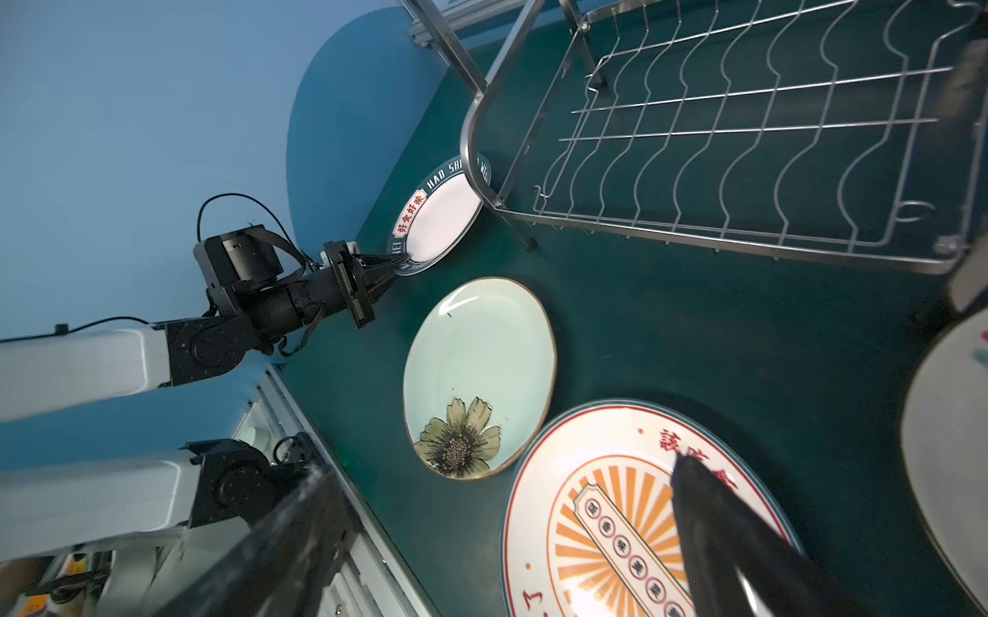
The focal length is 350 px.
Move the end effector until it points at the dish rack located at x=763, y=127 — how far in each direction, sideways and vertical, in mm? Tell me briefly.
234 mm right and 70 mm up, roughly.
